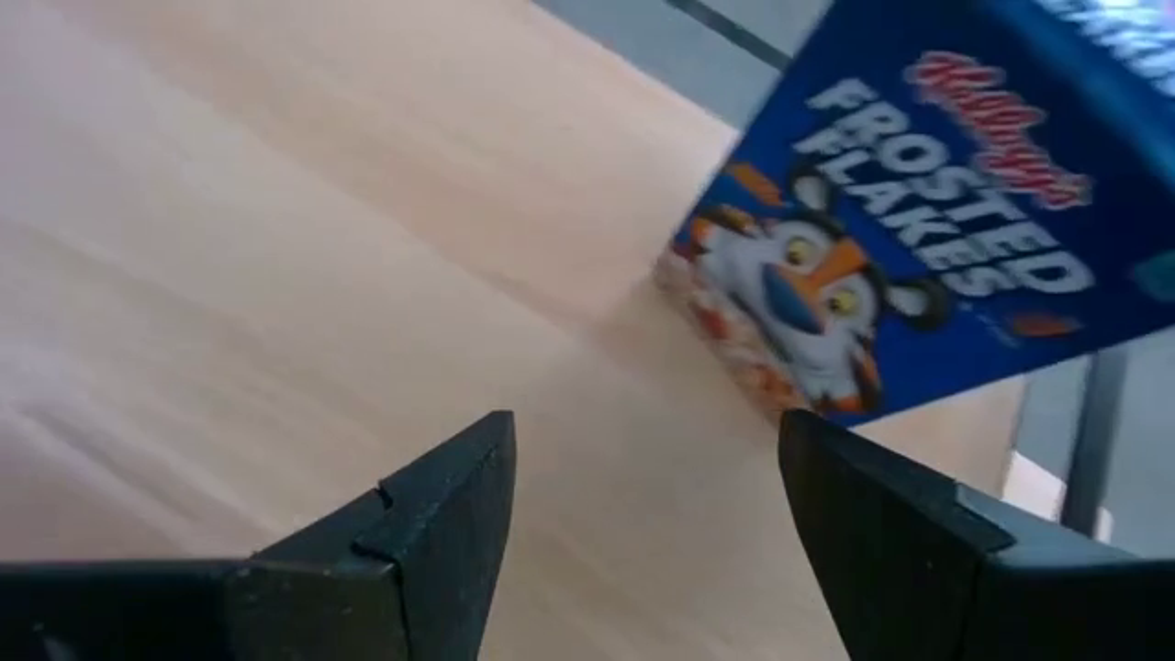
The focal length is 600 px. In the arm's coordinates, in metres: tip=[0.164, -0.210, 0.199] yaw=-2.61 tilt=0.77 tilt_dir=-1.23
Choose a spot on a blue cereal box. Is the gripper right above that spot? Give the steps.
Blue cereal box: at (924, 241)
Going straight down, the gripper lands at: (593, 485)
Offset right in the image ≈ 0.048 m
Offset up in the image ≈ 0.034 m
Image right, in the arm's axes = (cos(yaw), sin(yaw)) = (cos(-2.61), sin(-2.61)) = (-0.862, -0.507)
Image up, in the arm's axes = (-sin(yaw), cos(yaw)) = (0.507, -0.862)
Move = offset right × image right + offset up × image up = 0.048 × (-0.862, -0.507) + 0.034 × (0.507, -0.862) = (-0.024, -0.054) m
Goal = tip + move = (0.164, -0.210) + (-0.024, -0.054) = (0.140, -0.264) m
Length of the move = √((-0.024)² + (-0.054)²) = 0.059 m
Lined up (within 0.02 m)? 0.059 ≥ 0.02, so no
